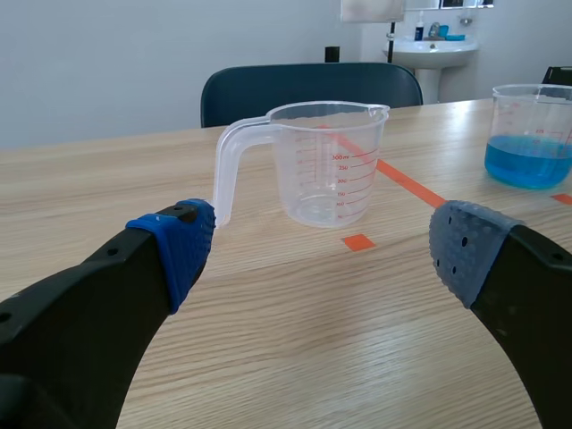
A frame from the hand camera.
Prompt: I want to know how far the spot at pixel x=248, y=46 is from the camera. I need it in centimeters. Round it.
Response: 120 cm.

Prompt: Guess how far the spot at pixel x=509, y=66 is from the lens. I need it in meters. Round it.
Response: 2.46 m.

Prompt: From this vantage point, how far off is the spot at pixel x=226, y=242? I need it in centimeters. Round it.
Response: 28 cm.

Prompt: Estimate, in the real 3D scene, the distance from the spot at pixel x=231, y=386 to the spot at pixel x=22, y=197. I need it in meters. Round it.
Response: 0.34 m.

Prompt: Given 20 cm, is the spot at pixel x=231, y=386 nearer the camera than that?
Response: Yes.

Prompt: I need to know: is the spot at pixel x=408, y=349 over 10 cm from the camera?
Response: Yes.

